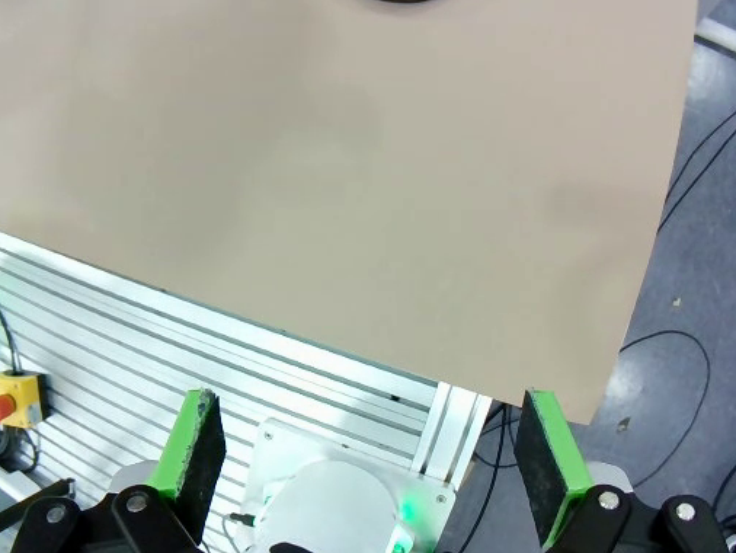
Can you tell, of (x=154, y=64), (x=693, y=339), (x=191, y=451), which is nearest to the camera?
(x=191, y=451)

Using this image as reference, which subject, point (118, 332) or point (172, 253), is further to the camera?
point (118, 332)

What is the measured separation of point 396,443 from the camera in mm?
567

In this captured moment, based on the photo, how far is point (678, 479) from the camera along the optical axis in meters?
1.173

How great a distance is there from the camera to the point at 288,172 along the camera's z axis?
417 mm

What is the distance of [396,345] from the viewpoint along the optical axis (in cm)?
40.8

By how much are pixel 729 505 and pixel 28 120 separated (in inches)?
68.85

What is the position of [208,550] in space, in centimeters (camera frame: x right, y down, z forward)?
(-22.3, 38.3, 64.4)

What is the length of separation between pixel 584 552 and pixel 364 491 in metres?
0.497

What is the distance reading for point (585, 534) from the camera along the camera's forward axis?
0.279ft

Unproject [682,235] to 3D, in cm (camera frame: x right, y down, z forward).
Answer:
(77.9, -11.4, 114.0)

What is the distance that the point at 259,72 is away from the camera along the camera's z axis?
1.365 ft

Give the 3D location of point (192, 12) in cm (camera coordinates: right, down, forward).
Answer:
(-15.8, -24.7, 42.6)

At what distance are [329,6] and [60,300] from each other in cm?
55.2

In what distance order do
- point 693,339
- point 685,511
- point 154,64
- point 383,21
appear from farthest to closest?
1. point 693,339
2. point 154,64
3. point 383,21
4. point 685,511

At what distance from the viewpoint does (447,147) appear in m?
0.388

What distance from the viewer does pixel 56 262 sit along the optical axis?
26.03 inches

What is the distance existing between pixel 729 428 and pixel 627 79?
1224mm

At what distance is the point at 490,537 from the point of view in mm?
1306

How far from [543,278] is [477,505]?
1131 millimetres

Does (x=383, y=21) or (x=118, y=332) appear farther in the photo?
(x=118, y=332)

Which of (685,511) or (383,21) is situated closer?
(685,511)

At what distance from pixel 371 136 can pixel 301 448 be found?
1.200 ft
